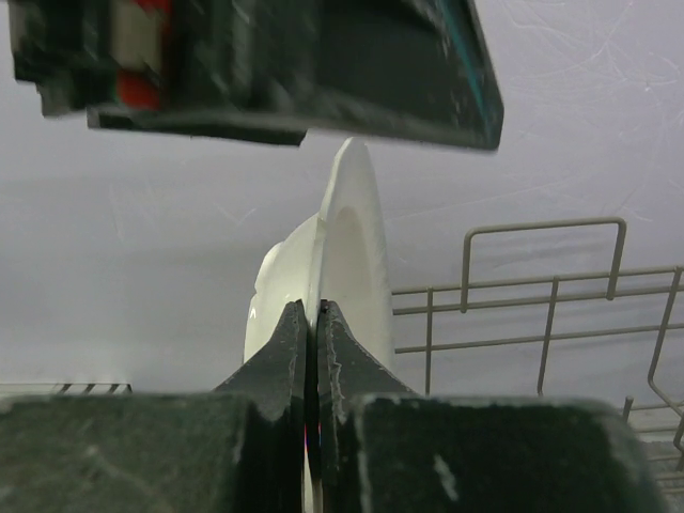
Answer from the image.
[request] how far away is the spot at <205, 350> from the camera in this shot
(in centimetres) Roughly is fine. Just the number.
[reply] 50
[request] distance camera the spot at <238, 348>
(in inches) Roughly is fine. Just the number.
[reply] 20
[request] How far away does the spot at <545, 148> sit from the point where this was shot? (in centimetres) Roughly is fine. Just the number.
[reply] 41
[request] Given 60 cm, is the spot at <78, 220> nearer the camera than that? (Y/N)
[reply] Y
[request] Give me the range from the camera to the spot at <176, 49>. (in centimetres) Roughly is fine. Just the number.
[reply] 7
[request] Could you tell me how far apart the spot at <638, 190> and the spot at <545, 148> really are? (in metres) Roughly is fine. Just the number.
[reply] 0.09
